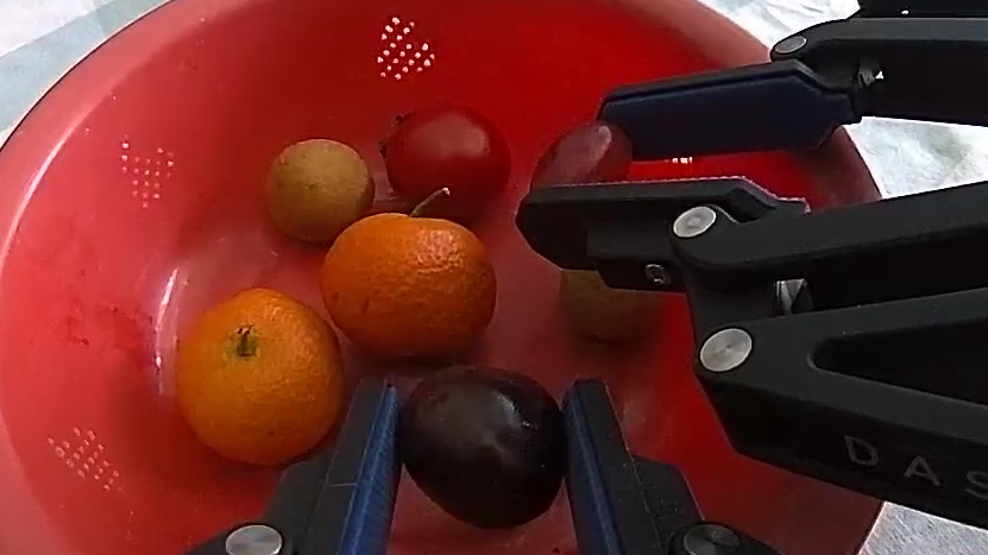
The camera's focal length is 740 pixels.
Quick one: in the image, is the red colander bowl at pixel (115, 214) right of the red tomato at pixel (452, 150) or left of it? Format: JSON
=> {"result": "left"}
Assess: is the red tomato at pixel (452, 150) too wide for a finger spread of 6 cm? Format: JSON
=> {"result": false}
